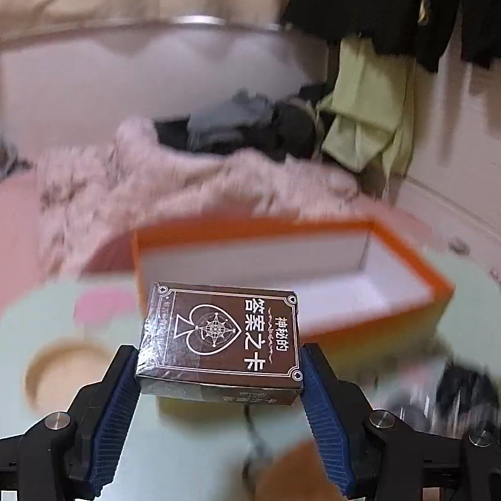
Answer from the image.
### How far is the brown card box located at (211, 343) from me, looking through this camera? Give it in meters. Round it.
Depth: 0.11 meters.

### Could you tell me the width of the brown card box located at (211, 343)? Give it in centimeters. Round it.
About 5 centimeters.

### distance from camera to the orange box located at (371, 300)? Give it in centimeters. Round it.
Depth: 32 centimeters.

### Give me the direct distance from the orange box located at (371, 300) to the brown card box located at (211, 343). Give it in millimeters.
The distance is about 262 millimeters.

